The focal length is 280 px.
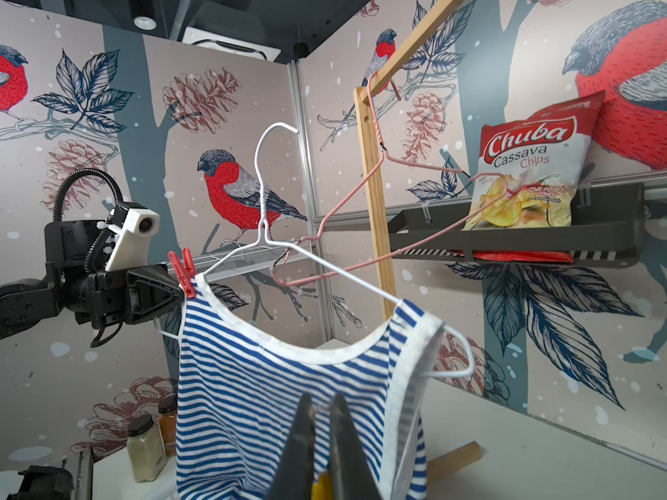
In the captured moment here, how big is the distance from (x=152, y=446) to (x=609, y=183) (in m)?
0.900

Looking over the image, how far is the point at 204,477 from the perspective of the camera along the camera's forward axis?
1.134 ft

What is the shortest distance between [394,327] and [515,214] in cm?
36.6

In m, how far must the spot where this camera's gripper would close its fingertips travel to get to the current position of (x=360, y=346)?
0.135

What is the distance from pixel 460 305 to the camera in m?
0.728

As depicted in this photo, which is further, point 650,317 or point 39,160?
point 39,160

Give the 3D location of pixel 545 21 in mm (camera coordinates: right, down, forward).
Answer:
(368, -374, 506)

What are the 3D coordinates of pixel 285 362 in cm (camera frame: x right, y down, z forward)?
(-4.5, 9.7, 25.8)

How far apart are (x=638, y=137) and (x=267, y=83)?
91.1cm

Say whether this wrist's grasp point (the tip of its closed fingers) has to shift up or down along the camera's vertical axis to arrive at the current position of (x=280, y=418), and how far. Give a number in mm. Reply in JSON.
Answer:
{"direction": "down", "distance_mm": 118}

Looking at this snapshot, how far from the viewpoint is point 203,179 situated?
0.805m

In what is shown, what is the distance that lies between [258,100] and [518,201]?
2.635ft

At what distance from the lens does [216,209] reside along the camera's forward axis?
0.833 meters

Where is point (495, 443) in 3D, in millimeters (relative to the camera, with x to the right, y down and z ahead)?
(298, 333, 540)

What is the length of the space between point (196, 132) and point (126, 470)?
0.781m

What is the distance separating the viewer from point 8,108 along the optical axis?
54.9 cm

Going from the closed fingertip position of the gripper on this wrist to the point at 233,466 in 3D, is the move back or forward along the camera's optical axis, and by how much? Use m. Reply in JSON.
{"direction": "forward", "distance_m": 0.252}

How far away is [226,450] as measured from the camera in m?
0.346

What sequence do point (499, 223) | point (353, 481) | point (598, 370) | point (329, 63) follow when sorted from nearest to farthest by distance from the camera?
point (353, 481) → point (499, 223) → point (598, 370) → point (329, 63)

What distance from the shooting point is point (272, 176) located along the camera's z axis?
0.948 m

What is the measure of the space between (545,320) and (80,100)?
1132 mm

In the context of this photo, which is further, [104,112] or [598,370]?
[104,112]

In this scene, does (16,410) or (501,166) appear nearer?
(501,166)

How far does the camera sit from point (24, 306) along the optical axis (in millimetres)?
333

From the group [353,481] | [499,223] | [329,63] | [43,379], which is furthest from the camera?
[329,63]

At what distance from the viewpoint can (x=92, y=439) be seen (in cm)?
64.8

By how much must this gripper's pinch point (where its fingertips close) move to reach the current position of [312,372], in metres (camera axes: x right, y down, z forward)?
(-0.015, 0.050, 0.150)
